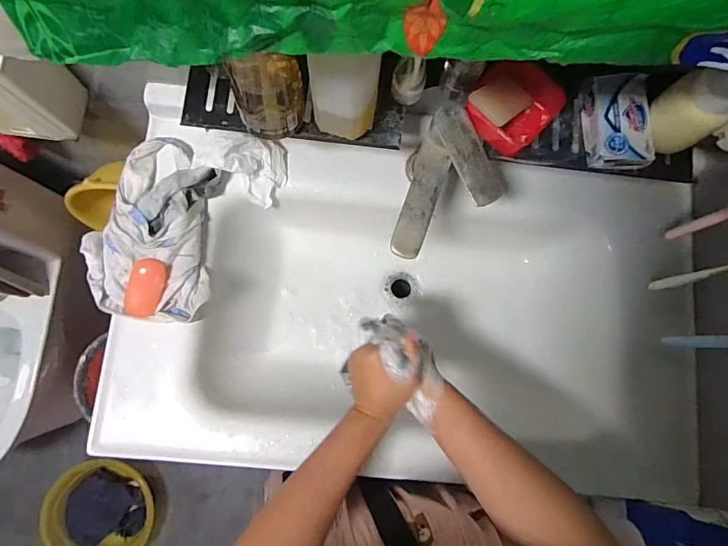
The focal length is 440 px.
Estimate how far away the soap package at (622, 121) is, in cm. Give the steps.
Edges: (617, 74), (617, 169)
Physical span ≈ 10.6 cm
Span in pixels = 169 − 74 = 95 px
Depth = focal length × physical span ÷ span in pixels = 440 × 10.6 ÷ 95 = 49.1 cm
